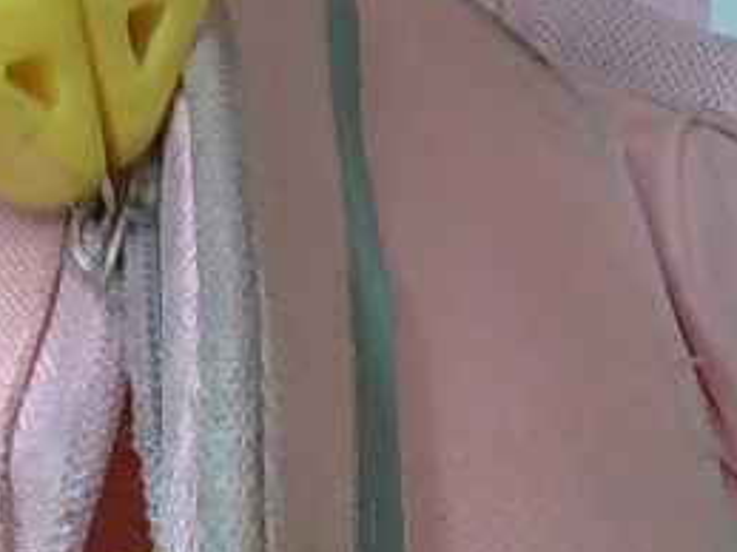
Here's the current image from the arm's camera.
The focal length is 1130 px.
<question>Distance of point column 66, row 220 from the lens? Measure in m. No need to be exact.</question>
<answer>Somewhere near 0.11m.</answer>
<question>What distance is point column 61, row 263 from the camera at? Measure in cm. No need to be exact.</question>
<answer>About 11cm from the camera.</answer>
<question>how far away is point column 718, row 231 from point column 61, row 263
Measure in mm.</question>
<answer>228mm or so.</answer>
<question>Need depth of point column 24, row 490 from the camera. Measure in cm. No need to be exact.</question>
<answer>Looks like 10cm.</answer>
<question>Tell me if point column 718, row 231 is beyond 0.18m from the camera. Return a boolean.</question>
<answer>true</answer>
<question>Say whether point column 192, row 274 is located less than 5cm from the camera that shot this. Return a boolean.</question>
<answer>false</answer>
